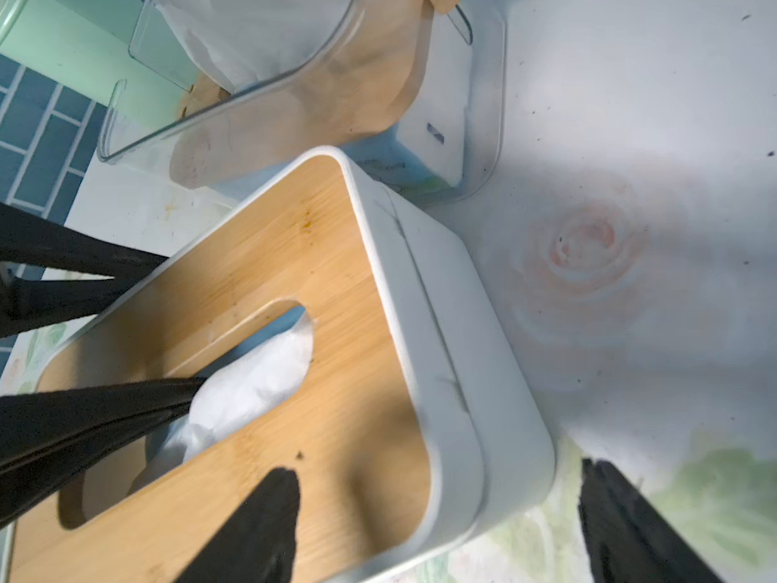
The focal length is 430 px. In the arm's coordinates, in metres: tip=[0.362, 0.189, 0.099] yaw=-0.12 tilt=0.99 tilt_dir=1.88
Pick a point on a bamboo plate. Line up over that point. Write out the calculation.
Bamboo plate: at (372, 46)
Where the gripper would land: (432, 480)
Offset right in the image ≈ -0.027 m
Offset up in the image ≈ 0.133 m
Image right, in the arm's axes = (cos(yaw), sin(yaw)) = (cos(-0.12), sin(-0.12)) = (0.993, -0.120)
Image up, in the arm's axes = (-sin(yaw), cos(yaw)) = (0.120, 0.993)
Move = offset right * image right + offset up * image up = -0.027 * (0.993, -0.120) + 0.133 * (0.120, 0.993) = (-0.011, 0.135) m
Goal = tip + move = (0.362, 0.189) + (-0.011, 0.135) = (0.351, 0.324) m
Distance to move = sqrt((-0.011)^2 + 0.135^2) = 0.135 m
Lined up before moving (within 0.02 m)? 0.135 >= 0.02, so no
